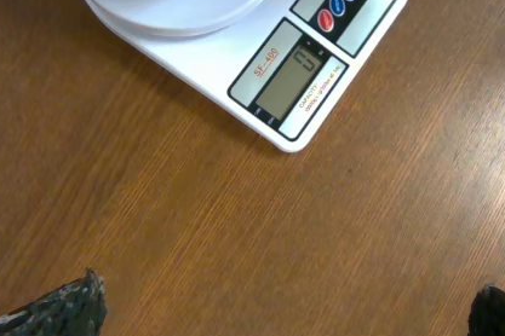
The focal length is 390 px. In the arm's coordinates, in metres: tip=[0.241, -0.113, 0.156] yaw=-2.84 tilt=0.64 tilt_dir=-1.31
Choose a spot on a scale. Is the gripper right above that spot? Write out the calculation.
Scale: pixel (264, 32)
Spot straight below the gripper: (285, 261)
Error right in the picture ≈ -0.015 m
Error up in the picture ≈ 0.152 m
Picture right, in the arm's axes = (cos(yaw), sin(yaw)) = (cos(-2.84), sin(-2.84)) = (-0.955, -0.297)
Picture up, in the arm's axes = (-sin(yaw), cos(yaw)) = (0.297, -0.955)
Move = error right * picture right + error up * picture up = -0.015 * (-0.955, -0.297) + 0.152 * (0.297, -0.955) = (0.059, -0.141) m
Goal = tip + move = (0.241, -0.113) + (0.059, -0.141) = (0.300, -0.254) m
Length of the move = sqrt(0.059^2 + (-0.141)^2) = 0.153 m
Lined up (within 0.02 m)? 0.153 >= 0.02, so no
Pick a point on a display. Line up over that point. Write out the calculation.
Display: pixel (297, 73)
Spot straight below the gripper: (285, 261)
Error right in the picture ≈ 0.007 m
Error up in the picture ≈ 0.126 m
Picture right, in the arm's axes = (cos(yaw), sin(yaw)) = (cos(-2.84), sin(-2.84)) = (-0.955, -0.297)
Picture up, in the arm's axes = (-sin(yaw), cos(yaw)) = (0.297, -0.955)
Move = error right * picture right + error up * picture up = 0.007 * (-0.955, -0.297) + 0.126 * (0.297, -0.955) = (0.031, -0.122) m
Goal = tip + move = (0.241, -0.113) + (0.031, -0.122) = (0.272, -0.235) m
Length of the move = sqrt(0.031^2 + (-0.122)^2) = 0.126 m
Lined up before moving (within 0.02 m)? 0.126 >= 0.02, so no
